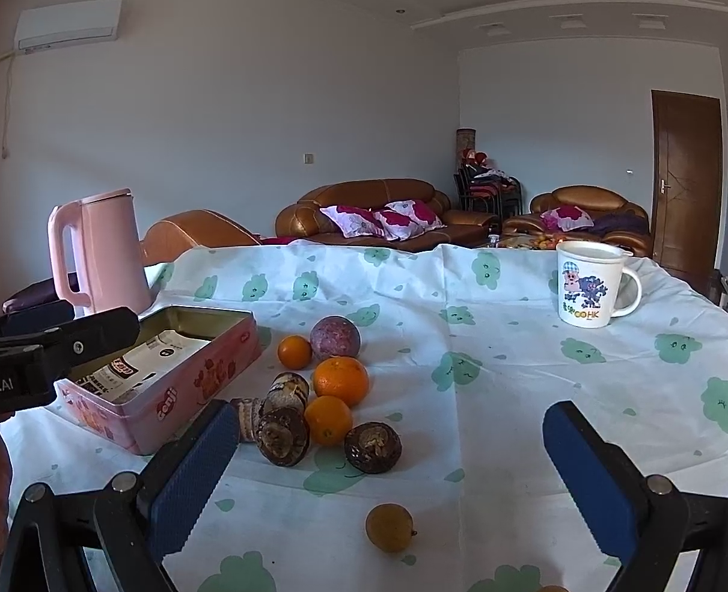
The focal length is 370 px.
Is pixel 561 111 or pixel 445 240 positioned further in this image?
pixel 561 111

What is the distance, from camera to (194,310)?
431 mm

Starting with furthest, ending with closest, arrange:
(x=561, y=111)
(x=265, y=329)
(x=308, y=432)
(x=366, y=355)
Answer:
(x=561, y=111) > (x=265, y=329) > (x=366, y=355) > (x=308, y=432)

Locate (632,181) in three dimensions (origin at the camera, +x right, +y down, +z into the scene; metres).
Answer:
(3.022, -1.312, 3.230)

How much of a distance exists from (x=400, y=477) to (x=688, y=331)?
0.34 meters

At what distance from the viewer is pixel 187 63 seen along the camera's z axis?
212.2 centimetres

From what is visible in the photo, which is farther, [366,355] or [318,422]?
[366,355]

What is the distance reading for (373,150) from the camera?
359.3cm

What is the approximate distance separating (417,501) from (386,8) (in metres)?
4.32

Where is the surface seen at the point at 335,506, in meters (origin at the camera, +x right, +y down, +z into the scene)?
(-0.020, 0.128, 0.200)

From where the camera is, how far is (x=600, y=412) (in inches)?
9.86

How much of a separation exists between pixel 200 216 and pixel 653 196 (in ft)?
14.27

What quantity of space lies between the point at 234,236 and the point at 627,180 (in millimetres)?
4085

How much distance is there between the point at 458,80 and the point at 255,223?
3.56 meters

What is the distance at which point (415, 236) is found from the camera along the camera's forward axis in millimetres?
3047

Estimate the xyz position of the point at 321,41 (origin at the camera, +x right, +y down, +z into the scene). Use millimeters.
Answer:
(-445, -2383, 2867)

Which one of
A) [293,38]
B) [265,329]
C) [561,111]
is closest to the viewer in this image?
[265,329]

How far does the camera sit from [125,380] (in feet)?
1.12

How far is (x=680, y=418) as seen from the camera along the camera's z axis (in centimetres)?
21.3

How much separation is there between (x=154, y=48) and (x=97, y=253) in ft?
8.12

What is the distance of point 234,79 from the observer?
2.43m

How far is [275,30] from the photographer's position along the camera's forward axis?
8.281 ft

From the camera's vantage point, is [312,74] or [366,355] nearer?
[366,355]
